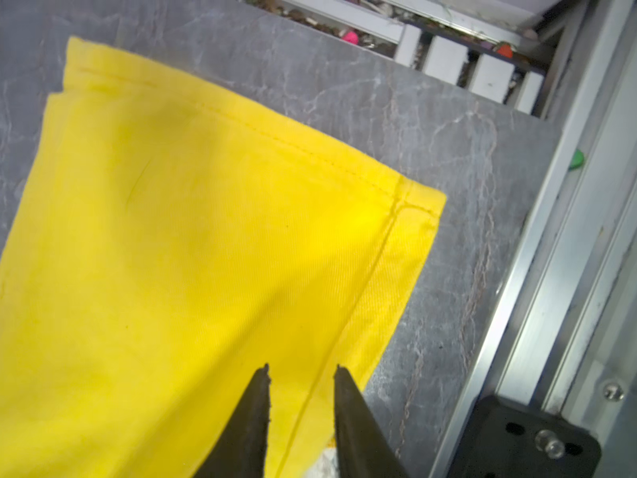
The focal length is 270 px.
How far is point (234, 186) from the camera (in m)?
0.142
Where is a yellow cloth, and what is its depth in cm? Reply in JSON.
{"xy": [215, 244], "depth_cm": 14.3}
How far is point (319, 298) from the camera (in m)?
0.146
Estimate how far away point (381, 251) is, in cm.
14.3
